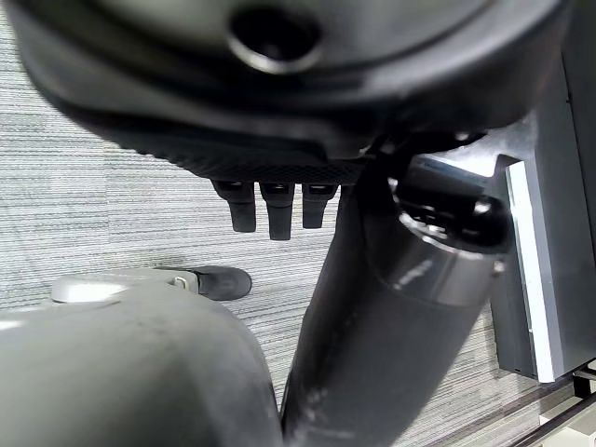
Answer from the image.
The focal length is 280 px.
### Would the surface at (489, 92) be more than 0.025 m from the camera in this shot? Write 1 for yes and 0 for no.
1

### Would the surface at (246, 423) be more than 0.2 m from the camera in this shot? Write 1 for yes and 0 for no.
0

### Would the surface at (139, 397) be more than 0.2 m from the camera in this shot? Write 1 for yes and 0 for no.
0

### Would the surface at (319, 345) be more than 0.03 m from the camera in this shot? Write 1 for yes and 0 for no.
1

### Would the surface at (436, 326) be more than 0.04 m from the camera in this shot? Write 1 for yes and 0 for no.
1

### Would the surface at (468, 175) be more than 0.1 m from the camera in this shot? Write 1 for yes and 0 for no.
0

